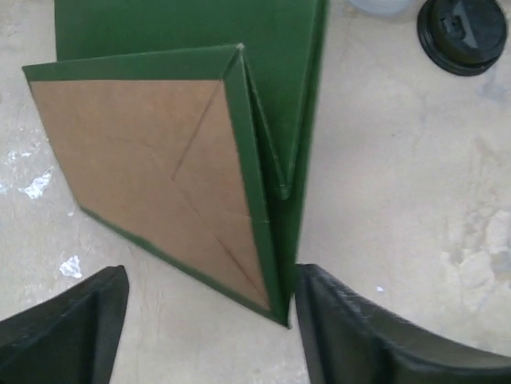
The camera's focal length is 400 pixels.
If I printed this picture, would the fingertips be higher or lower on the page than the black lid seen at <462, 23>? lower
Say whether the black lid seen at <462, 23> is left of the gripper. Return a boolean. false
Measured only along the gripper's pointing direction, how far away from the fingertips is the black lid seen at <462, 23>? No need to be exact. approximately 12 in
